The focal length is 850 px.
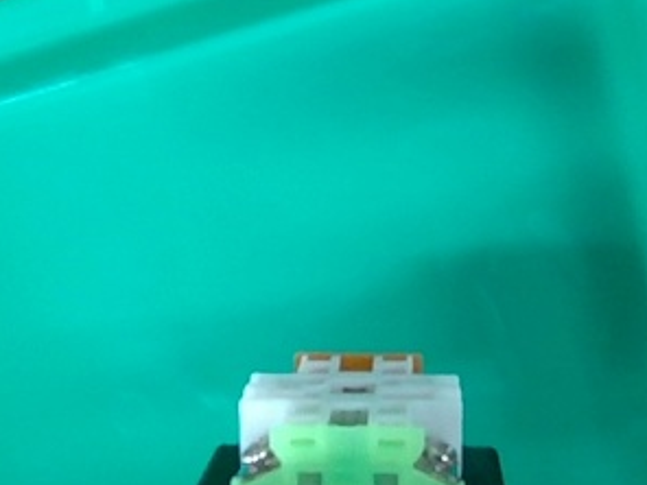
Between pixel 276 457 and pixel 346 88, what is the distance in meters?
0.119

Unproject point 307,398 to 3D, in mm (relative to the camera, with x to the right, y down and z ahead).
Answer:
(-2, 26, 145)

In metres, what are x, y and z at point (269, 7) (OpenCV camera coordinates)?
(-0.014, -0.063, 0.224)

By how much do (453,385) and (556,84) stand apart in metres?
0.099

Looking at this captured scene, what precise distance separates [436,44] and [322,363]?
0.320ft

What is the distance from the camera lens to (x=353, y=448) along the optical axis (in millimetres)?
135

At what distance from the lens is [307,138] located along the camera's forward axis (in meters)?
0.237

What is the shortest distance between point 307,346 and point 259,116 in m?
0.071

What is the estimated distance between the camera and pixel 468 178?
22.9 centimetres

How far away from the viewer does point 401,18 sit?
219 mm

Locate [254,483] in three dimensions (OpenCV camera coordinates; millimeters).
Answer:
(-10, 38, 139)

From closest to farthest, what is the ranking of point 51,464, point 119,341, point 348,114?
point 348,114 < point 119,341 < point 51,464

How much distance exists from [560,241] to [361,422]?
114mm

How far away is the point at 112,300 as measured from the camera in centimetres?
27.2

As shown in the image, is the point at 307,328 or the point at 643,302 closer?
the point at 643,302

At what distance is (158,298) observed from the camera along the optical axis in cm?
26.7

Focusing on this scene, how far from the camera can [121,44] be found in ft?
0.778

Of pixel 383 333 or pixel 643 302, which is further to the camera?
pixel 383 333

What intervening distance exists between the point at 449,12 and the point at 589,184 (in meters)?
0.059

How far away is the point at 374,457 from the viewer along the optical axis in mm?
135

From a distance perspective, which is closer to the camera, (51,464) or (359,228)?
(359,228)

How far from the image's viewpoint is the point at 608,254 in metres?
0.227

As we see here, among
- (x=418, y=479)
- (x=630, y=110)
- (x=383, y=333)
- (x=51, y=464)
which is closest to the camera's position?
(x=418, y=479)
